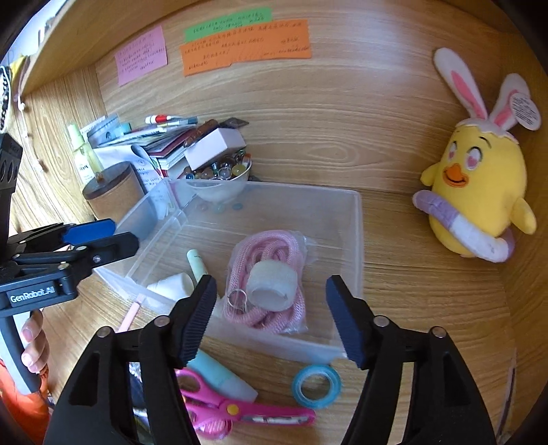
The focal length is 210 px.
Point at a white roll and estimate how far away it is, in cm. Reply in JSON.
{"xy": [271, 288], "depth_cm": 15.2}
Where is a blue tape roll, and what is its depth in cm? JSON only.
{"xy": [314, 370], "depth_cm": 13.7}
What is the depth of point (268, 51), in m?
0.22
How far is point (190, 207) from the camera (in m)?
0.31
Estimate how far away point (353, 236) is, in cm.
16.9
